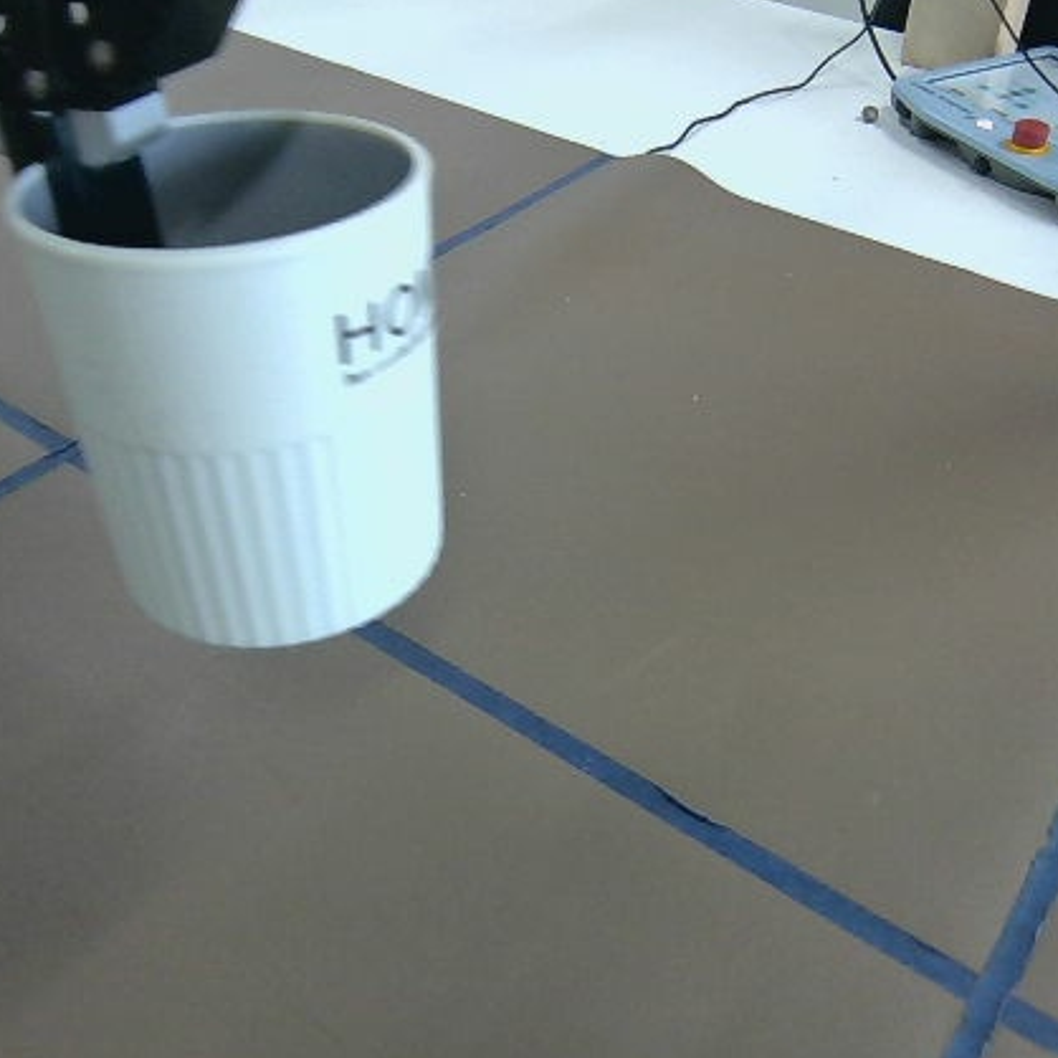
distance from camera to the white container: 241mm
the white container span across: 82mm
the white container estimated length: 124mm
